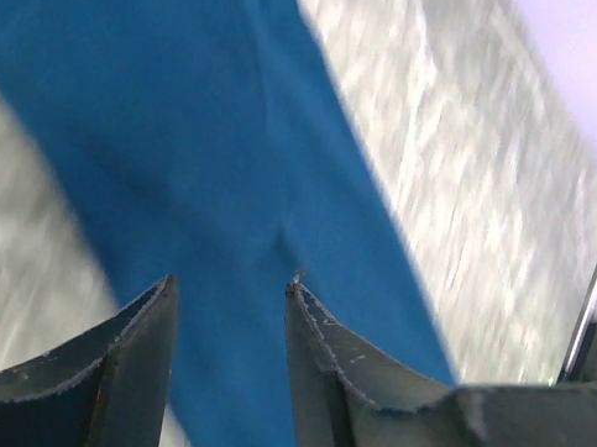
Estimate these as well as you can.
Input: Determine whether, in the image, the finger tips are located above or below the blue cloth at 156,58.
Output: below
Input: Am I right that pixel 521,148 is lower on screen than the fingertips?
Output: no
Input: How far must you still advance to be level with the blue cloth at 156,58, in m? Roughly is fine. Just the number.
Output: 0.17
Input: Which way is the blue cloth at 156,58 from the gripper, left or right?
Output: left
